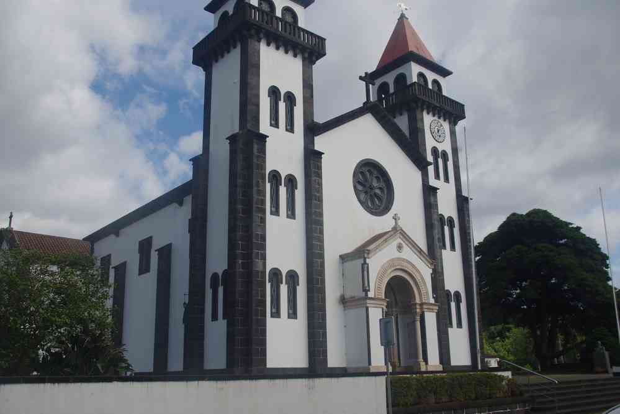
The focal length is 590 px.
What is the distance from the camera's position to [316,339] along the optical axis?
2281 cm

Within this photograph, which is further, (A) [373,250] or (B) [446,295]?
(B) [446,295]

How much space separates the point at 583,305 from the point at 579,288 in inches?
60.8

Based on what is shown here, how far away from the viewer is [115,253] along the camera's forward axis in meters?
35.0

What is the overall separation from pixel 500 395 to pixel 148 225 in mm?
19123

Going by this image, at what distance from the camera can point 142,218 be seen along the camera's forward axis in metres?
32.3

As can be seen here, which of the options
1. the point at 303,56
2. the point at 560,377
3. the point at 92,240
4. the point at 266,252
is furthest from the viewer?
the point at 92,240

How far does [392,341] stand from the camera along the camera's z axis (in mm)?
14297

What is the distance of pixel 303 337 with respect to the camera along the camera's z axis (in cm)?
2284

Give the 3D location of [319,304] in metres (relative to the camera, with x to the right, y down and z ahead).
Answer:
(0.39, 3.85, 23.39)

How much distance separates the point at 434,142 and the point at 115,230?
19289mm

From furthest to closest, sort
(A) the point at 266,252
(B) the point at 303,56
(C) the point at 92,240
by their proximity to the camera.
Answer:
(C) the point at 92,240 > (B) the point at 303,56 > (A) the point at 266,252

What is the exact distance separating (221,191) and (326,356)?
7.78 m

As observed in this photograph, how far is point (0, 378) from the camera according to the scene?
451 inches

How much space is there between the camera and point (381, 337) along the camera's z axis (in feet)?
47.5

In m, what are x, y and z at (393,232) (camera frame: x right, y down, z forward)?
(3.65, 1.10, 26.03)

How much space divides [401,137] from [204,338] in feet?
45.8

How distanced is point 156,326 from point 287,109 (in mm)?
11378

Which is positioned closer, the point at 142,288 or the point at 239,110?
the point at 239,110

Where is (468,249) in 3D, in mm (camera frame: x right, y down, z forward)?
(8564, 2292, 31984)

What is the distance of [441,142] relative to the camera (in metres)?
33.3

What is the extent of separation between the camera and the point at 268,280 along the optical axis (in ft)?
73.1

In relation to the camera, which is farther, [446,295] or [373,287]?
[446,295]
